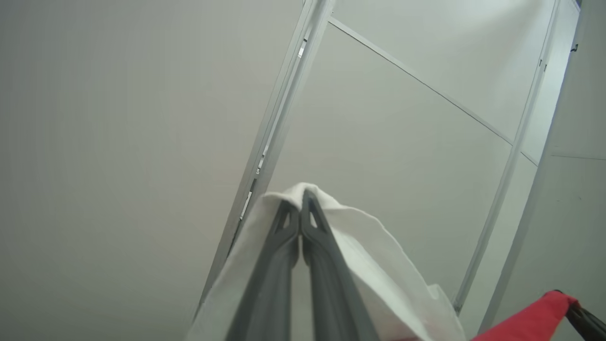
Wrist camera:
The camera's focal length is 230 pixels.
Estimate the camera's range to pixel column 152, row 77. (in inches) 19.7 in.
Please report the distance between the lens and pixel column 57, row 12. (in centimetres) 41.5 cm.
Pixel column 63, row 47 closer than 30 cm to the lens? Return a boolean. False
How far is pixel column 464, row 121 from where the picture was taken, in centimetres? 87.0 cm.
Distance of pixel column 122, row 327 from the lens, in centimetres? 54.7 cm.
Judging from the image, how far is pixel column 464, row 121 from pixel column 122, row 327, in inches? 49.4 in.
